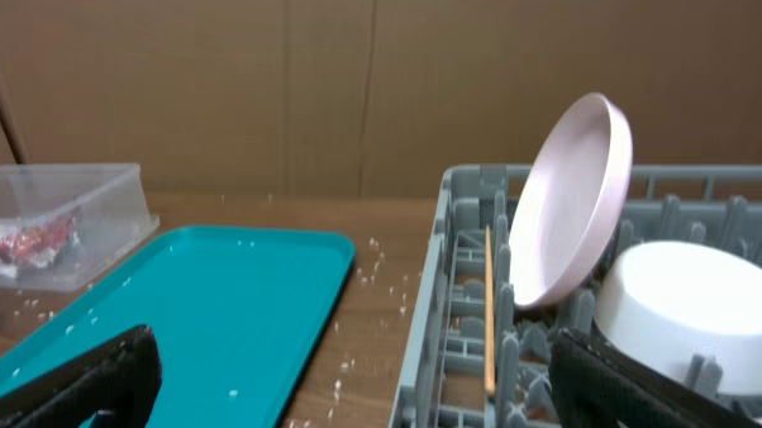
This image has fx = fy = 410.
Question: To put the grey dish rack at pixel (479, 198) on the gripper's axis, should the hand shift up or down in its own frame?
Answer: down

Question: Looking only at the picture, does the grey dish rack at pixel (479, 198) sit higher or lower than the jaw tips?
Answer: higher

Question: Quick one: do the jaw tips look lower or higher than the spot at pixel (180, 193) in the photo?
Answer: lower

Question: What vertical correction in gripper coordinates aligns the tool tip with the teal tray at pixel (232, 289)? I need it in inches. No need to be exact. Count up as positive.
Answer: -9

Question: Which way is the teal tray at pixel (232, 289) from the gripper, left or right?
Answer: left

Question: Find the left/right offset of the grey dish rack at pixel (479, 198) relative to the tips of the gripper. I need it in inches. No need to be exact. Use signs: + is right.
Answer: 6

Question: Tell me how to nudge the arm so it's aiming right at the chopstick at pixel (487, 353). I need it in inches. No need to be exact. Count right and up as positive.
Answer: [4, -7]

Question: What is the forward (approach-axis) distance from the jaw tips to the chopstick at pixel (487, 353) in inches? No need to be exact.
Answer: 7

